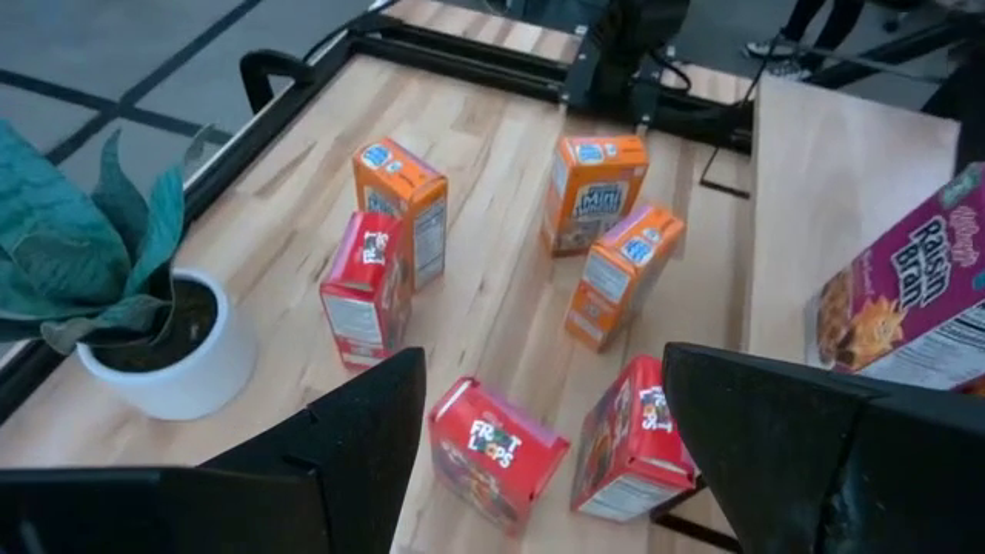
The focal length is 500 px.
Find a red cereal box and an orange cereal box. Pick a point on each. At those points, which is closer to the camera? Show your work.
Red cereal box: at (634, 471), depth ≈ 28.7 cm
Orange cereal box: at (402, 190), depth ≈ 39.1 cm
Compare the depths: 28.7 < 39.1
Closer to the camera: red cereal box
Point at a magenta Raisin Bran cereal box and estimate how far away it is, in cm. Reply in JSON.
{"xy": [898, 308], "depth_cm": 24.6}
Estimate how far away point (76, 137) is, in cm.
174.2
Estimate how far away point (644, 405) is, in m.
0.30
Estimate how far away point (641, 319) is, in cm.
48.7
